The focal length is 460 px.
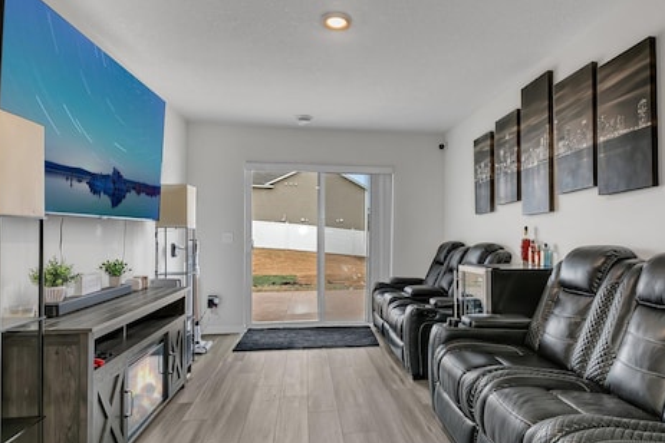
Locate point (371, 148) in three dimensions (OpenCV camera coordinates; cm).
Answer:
(52, -93, 594)

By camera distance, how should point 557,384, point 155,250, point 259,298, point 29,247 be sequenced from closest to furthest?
point 557,384 < point 29,247 < point 155,250 < point 259,298

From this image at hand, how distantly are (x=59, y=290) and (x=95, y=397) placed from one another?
615mm

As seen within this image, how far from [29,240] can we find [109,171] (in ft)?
2.25

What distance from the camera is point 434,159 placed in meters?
6.03

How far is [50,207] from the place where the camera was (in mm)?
2458

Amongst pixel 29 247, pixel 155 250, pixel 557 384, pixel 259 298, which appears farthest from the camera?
pixel 259 298

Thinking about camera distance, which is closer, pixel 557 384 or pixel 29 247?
pixel 557 384

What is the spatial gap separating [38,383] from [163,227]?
7.21 ft

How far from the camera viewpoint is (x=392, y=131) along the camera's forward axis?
19.4ft

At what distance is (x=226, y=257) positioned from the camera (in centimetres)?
574

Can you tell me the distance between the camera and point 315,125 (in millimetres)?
5692

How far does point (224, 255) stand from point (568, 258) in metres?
4.12

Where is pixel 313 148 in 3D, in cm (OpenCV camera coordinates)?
(-21, -91, 587)

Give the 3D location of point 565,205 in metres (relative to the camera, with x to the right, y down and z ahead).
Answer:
(1.65, -0.11, 3.12)

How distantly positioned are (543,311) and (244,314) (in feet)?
12.8

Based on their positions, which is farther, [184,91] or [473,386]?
[184,91]

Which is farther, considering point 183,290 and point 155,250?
point 155,250

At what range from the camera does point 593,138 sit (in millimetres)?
2720

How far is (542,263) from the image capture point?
335 cm

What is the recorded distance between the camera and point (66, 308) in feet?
8.22

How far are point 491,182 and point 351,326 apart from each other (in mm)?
2620

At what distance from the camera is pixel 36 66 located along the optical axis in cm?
231
